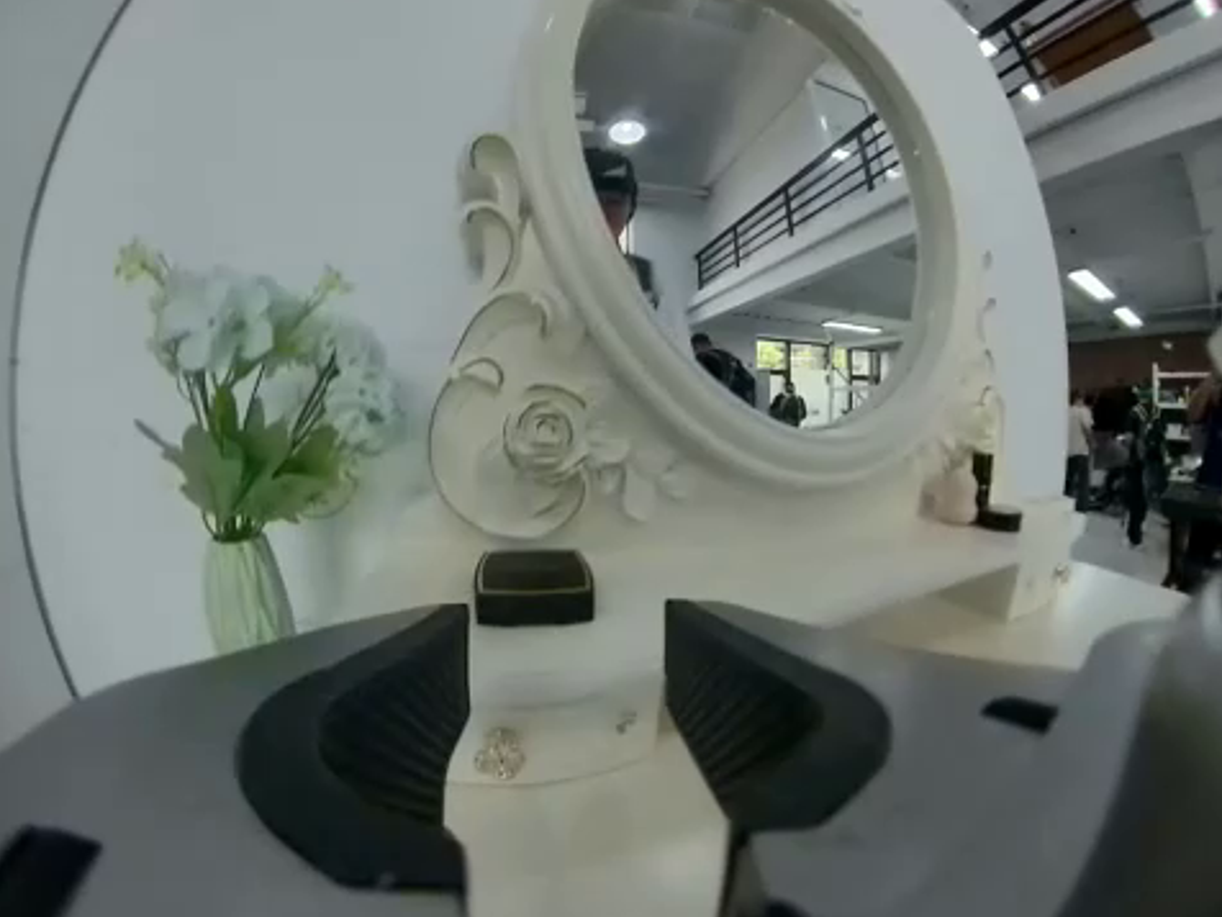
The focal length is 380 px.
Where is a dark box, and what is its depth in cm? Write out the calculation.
Pixel: (535, 586)
Opposite edges: (473, 589), (594, 589)
Span in pixels = 594 − 473 = 121 px
Actual span ≈ 6.4 cm
Distance = focal length × actual span ÷ span in pixels = 380 × 6.4 ÷ 121 = 20.1 cm
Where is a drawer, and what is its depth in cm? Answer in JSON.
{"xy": [578, 723], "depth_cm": 16.4}
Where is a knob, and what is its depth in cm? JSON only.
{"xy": [496, 756], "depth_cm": 15.3}
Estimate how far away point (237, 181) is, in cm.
25.8
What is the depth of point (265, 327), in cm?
14.4
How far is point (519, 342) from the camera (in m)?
0.278
